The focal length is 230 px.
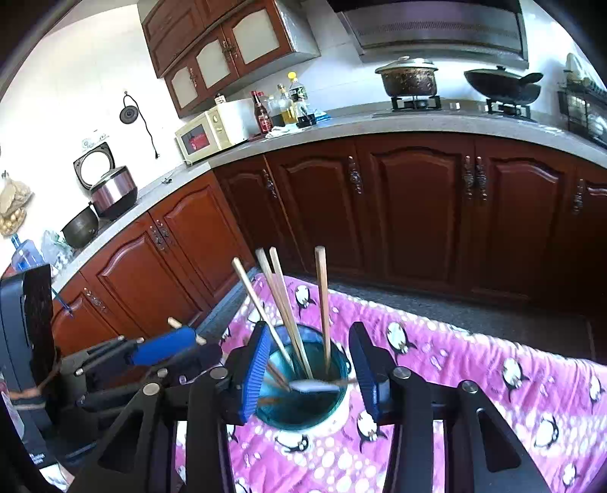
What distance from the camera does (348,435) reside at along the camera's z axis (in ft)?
0.864

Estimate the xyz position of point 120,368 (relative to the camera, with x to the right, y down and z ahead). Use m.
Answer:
(-0.143, 0.077, 0.127)

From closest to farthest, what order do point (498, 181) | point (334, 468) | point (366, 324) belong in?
1. point (334, 468)
2. point (366, 324)
3. point (498, 181)

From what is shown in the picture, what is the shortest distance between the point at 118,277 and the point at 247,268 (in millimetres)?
815

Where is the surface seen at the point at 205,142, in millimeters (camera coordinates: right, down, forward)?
(-629, -798, 1207)

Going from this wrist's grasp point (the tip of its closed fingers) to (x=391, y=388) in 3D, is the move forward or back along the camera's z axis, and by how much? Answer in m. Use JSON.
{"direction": "back", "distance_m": 0.057}

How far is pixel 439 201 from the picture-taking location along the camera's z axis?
673mm

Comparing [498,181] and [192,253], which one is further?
[192,253]

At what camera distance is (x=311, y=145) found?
77.2 centimetres

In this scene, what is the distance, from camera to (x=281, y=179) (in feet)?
3.124

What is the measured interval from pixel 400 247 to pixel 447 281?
26.7 centimetres

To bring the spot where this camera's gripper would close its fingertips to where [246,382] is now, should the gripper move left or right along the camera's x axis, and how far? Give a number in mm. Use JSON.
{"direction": "left", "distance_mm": 22}

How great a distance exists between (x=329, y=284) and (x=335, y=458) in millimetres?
1045

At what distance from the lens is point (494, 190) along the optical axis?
525mm

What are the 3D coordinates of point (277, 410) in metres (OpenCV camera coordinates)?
(-0.032, 0.161, 0.232)

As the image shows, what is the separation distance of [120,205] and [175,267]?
0.423 metres

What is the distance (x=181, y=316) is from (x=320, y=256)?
3.762 ft

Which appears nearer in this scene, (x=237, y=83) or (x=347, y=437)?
(x=347, y=437)

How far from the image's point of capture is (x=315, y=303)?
416 millimetres

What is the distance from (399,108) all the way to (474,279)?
0.766m

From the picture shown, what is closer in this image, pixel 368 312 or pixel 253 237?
pixel 368 312

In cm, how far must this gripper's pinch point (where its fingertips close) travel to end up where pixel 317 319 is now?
28.0

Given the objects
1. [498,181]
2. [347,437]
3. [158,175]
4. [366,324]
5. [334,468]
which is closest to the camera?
[334,468]

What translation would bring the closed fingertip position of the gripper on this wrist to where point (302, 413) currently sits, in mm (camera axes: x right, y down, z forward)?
(-4, 123, 97)

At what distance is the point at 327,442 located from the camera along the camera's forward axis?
0.263 metres

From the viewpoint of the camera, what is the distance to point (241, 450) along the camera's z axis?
0.272 metres

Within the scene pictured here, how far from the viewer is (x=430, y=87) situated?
0.559 m
